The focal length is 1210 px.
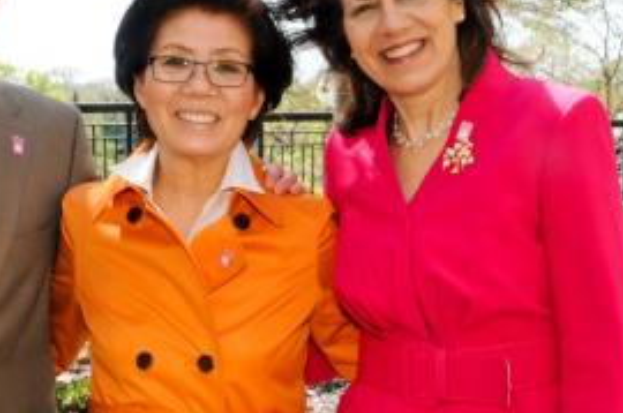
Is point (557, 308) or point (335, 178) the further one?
point (335, 178)

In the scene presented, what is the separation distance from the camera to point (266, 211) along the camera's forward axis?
240 centimetres

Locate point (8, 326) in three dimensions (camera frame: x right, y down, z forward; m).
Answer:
(-0.65, 0.26, 2.55)

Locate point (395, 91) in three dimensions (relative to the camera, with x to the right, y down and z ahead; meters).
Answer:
(0.16, -0.22, 2.37)

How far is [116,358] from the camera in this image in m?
2.34

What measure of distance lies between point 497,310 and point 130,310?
2.31ft

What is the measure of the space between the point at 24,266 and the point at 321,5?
837mm

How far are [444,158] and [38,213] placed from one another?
0.91 metres

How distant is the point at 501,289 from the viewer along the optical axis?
85.2 inches

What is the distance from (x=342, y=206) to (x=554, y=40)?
31.3 ft

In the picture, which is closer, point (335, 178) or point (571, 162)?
point (571, 162)

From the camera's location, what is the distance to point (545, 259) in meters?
2.15

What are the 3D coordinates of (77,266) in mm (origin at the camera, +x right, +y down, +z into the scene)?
(-483, 123, 2477)

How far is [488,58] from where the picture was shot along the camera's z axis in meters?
2.40

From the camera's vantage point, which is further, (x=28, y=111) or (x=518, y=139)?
(x=28, y=111)

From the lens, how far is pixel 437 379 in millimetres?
2216

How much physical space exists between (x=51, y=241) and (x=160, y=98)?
465mm

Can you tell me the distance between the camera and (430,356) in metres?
2.23

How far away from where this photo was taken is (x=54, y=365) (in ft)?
9.22

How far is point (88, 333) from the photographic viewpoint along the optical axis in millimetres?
2569

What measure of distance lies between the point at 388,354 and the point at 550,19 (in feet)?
27.8
